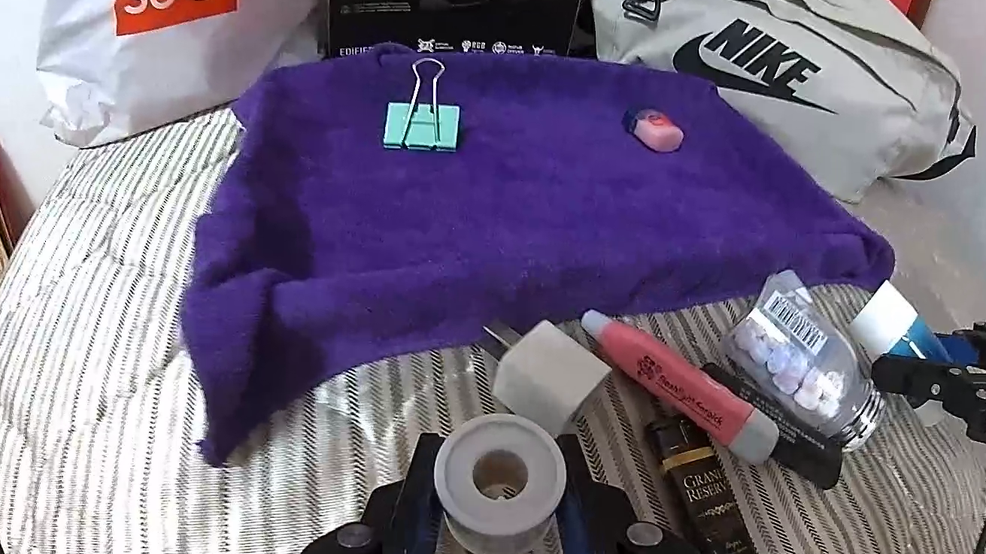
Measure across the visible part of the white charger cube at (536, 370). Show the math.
Physical span ≈ 2.8 cm
Endpoints: (508, 349), (581, 405)
Apparent span = √((581 - 508)² + (405 - 349)²) = 92 px
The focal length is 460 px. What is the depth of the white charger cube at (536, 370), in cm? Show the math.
Depth = focal length · physical span / apparent span = 460 · 2.8 / 92 = 14.0 cm
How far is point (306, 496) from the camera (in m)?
0.13
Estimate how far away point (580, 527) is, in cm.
8.1
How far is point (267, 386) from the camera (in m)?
0.14
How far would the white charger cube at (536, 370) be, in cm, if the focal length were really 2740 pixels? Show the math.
Depth = focal length · physical span / apparent span = 2740 · 2.8 / 92 = 83.4 cm
